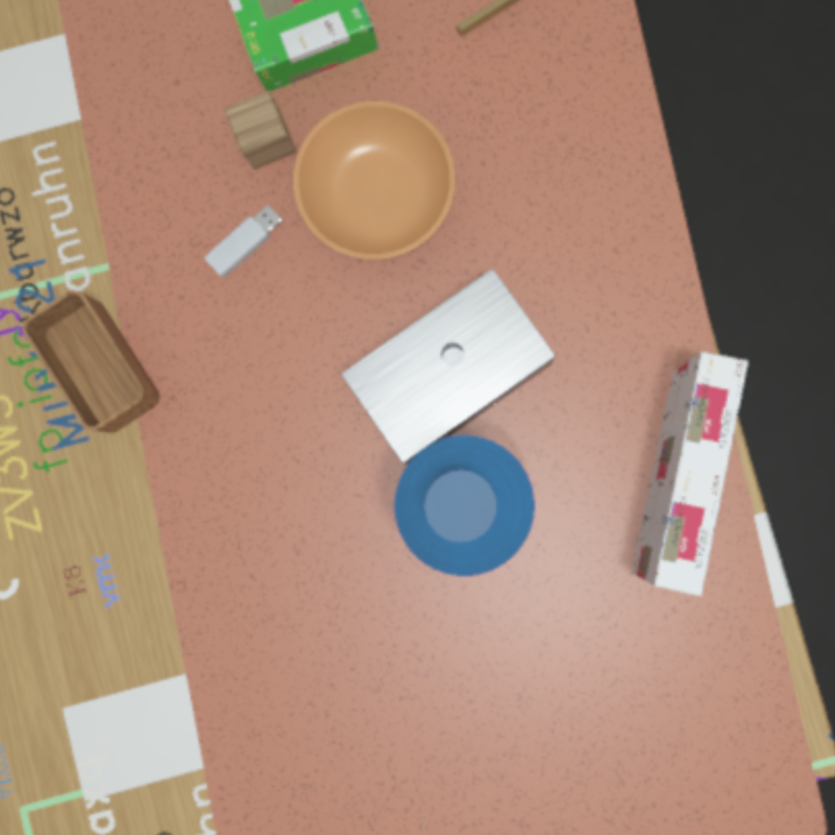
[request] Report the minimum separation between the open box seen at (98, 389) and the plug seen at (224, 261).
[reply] 2.6 inches
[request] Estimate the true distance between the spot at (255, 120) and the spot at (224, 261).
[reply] 3.2 inches
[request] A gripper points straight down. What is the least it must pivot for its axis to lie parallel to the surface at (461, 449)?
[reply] 36°
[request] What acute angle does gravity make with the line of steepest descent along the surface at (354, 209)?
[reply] 88°
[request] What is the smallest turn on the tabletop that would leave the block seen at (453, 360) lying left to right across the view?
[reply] 35°
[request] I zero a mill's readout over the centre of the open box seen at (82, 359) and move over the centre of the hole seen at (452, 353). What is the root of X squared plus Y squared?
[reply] 8.3 inches
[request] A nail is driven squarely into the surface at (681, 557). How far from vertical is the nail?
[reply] 0°
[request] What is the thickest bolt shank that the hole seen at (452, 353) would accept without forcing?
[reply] 0.5 inches
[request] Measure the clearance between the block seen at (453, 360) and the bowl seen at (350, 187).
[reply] 1.4 inches
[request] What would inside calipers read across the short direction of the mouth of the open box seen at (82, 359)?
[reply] 1.4 inches
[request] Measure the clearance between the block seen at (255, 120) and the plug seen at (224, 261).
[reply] 1.0 inches
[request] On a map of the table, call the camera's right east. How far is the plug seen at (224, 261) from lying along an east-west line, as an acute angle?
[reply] 42°
